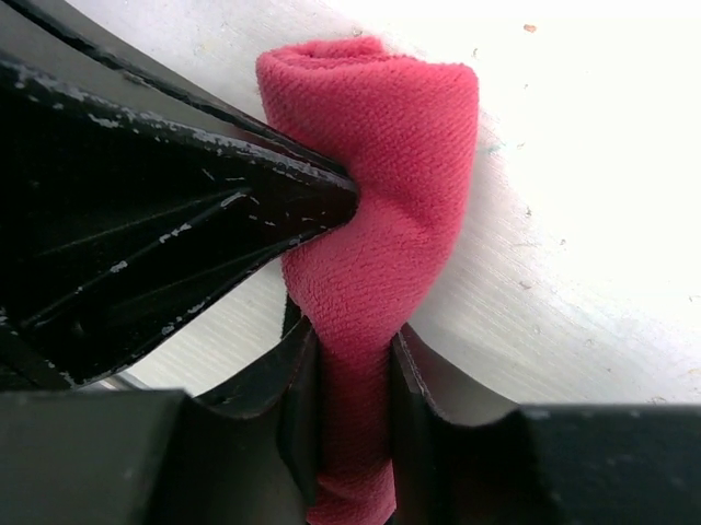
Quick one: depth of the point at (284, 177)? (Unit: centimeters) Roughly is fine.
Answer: 10 centimeters
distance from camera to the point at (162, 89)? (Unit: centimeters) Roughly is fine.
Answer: 8 centimeters
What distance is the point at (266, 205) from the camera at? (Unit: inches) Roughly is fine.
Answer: 4 inches
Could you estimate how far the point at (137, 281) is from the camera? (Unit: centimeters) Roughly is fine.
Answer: 9 centimeters
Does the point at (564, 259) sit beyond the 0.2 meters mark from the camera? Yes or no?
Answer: no
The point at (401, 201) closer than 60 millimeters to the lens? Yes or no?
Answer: no
